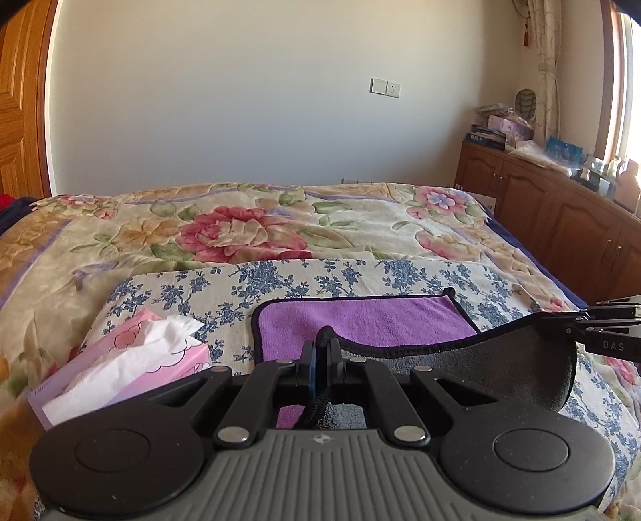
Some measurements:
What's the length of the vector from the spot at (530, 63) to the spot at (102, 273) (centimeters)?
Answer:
I'd say 248.7 centimeters.
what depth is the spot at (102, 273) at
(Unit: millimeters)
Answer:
Maybe 417 millimeters.
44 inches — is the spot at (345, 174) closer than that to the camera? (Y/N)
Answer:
N
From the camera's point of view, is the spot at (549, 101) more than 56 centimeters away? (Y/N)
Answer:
Y
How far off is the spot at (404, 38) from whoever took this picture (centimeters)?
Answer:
The spot at (404, 38) sits about 124.7 centimeters away.
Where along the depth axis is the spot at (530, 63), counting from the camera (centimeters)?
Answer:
It's 126.4 centimeters away.
